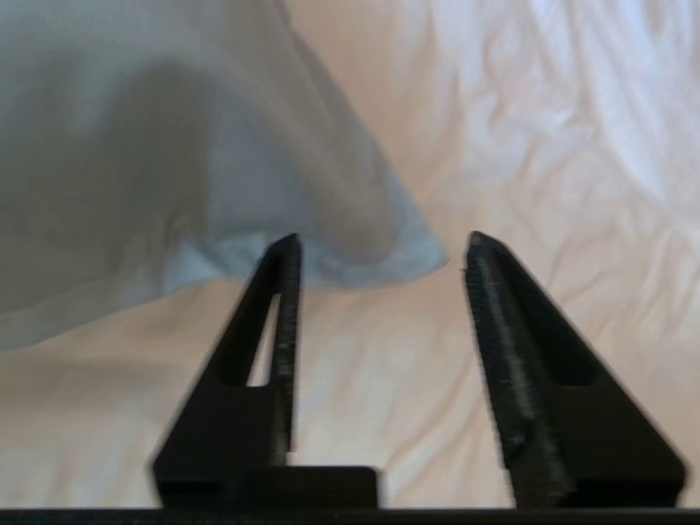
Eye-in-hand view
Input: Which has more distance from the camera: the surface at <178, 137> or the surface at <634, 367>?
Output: It's the surface at <634, 367>.
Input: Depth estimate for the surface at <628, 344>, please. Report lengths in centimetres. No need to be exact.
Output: Depth: 38 cm.
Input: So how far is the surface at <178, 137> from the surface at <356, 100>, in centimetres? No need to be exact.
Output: ~12 cm
